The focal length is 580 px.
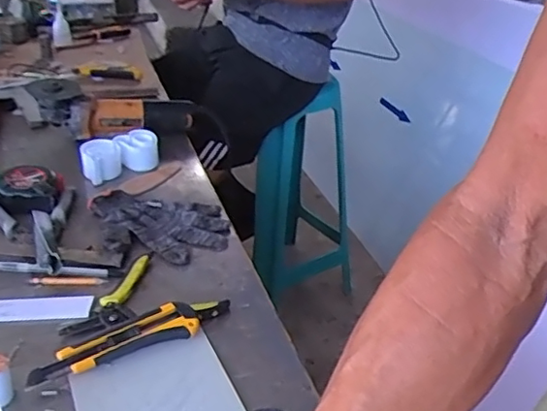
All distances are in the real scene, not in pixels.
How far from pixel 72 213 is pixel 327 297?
112.4 centimetres

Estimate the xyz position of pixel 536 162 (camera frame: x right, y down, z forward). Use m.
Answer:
(0.128, -0.021, 0.283)

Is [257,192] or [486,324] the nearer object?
[486,324]

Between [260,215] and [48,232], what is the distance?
980 mm

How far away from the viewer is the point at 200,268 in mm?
711

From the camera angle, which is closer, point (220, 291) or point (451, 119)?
point (220, 291)

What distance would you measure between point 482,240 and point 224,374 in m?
0.327

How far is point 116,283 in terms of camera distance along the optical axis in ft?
2.231

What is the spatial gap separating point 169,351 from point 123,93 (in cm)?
73.6

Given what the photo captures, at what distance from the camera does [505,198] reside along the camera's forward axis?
1.001 feet

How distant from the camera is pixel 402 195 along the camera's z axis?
7.352ft

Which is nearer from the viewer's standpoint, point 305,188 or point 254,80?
point 254,80

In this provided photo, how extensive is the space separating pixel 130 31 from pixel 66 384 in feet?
3.892

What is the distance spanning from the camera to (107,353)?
0.561m

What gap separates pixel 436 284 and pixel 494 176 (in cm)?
6.4

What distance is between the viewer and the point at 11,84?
1.114 metres

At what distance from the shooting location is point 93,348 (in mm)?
558

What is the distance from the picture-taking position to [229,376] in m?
0.557

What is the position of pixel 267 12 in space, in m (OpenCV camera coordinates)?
(-0.015, -0.448, 1.353)

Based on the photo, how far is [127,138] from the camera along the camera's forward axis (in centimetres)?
92.5

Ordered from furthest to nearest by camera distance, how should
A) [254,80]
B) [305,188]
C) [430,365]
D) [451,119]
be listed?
[451,119] → [305,188] → [254,80] → [430,365]

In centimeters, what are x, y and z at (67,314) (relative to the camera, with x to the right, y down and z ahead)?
(-22.0, 11.7, 62.5)

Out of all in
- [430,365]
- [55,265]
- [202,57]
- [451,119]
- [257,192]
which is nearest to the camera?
[430,365]
